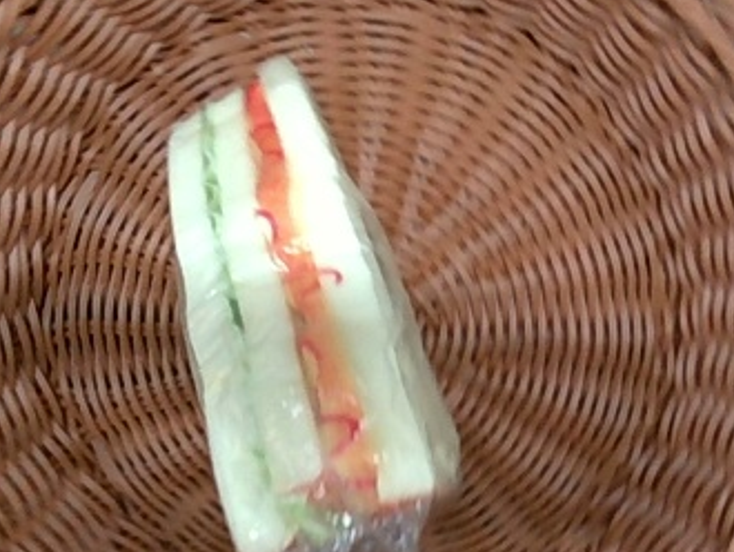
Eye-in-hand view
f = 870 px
Who's closer to the camera, point (x=474, y=301) or point (x=241, y=194)? Answer in JSON. Answer: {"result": "point (x=241, y=194)"}
Distance of point (x=577, y=377) from camera < 20 centimeters? Answer in JSON. Answer: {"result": false}
Quick one: depth of point (x=526, y=67)? (in cm) Answer in JSON. Answer: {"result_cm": 28.4}
How far does point (x=241, y=194) sit from point (x=434, y=121)? (in cm) Answer in JSON. Answer: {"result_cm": 7.9}
